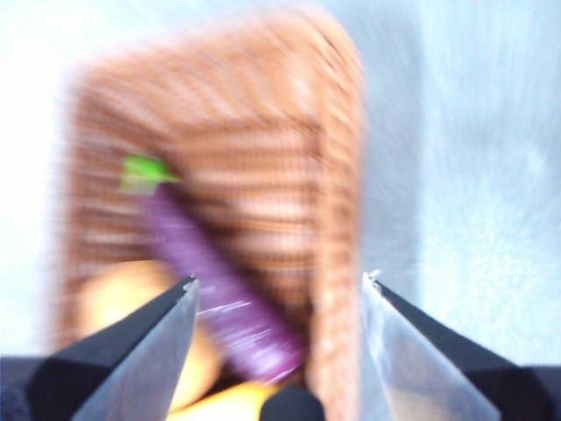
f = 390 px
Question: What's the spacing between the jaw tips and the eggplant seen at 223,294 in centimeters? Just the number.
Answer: 8.8

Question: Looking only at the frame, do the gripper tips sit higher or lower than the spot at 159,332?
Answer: higher

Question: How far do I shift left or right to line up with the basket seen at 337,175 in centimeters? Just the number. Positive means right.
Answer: +2.3

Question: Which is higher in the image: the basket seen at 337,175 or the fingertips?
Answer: the basket seen at 337,175

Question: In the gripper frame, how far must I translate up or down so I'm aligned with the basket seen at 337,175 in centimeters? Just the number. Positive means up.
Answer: +2.2

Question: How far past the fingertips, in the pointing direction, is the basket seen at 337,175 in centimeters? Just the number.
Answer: 5.7

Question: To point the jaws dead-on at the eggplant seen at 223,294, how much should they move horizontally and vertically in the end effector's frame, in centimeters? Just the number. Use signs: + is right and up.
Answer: (-3.4, -4.7)

